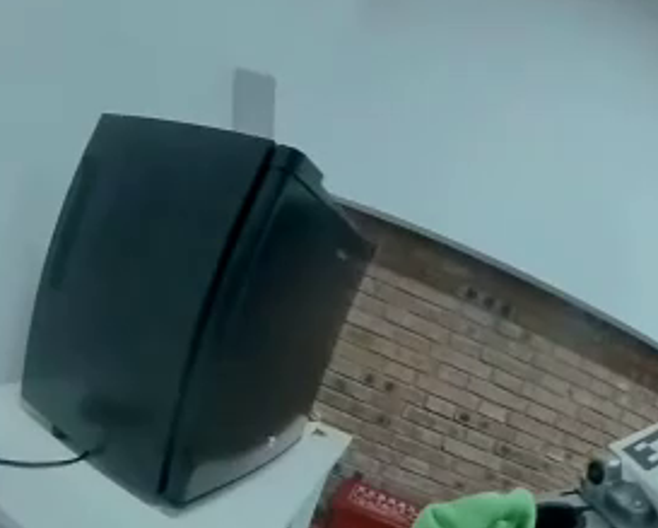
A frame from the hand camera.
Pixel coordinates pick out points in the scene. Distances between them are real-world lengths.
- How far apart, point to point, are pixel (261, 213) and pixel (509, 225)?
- About 0.867 m
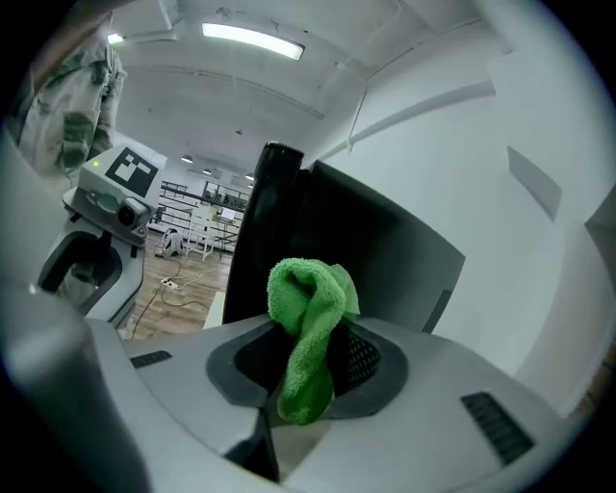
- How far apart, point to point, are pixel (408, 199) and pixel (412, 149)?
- About 0.334 m
